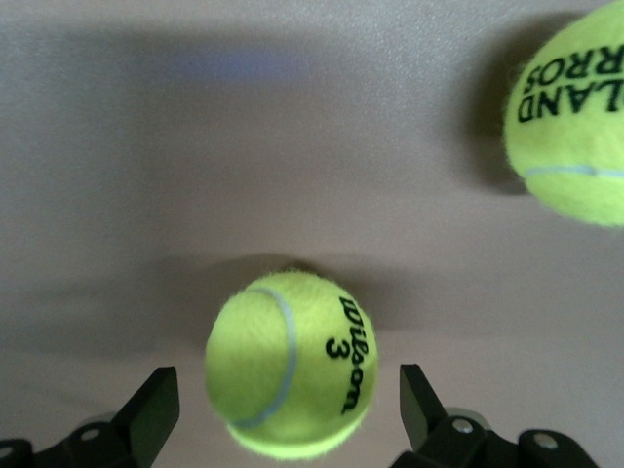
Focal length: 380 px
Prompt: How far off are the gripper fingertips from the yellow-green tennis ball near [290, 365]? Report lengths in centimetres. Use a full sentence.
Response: The Euclidean distance from the gripper fingertips to the yellow-green tennis ball near [290, 365] is 4.8 cm.

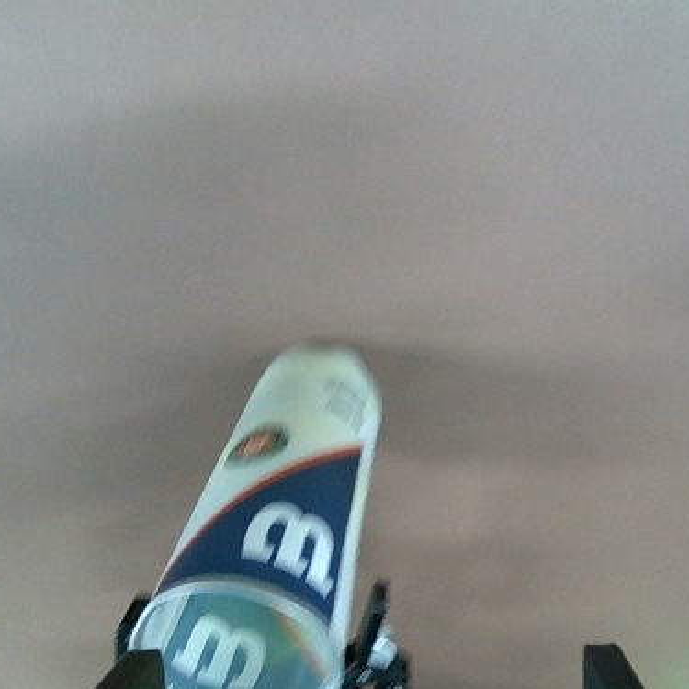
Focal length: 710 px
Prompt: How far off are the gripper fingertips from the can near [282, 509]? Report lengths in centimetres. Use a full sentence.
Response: The Euclidean distance from the gripper fingertips to the can near [282, 509] is 12.4 cm.

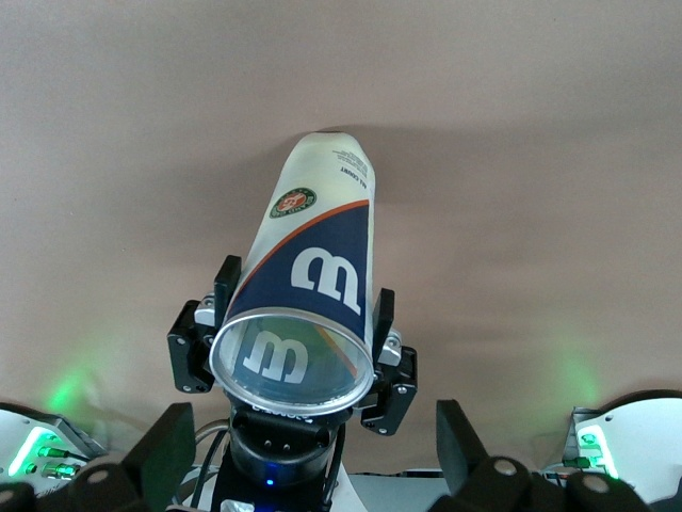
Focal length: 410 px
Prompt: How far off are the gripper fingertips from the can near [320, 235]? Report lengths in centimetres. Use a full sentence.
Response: The Euclidean distance from the gripper fingertips to the can near [320, 235] is 8.5 cm.

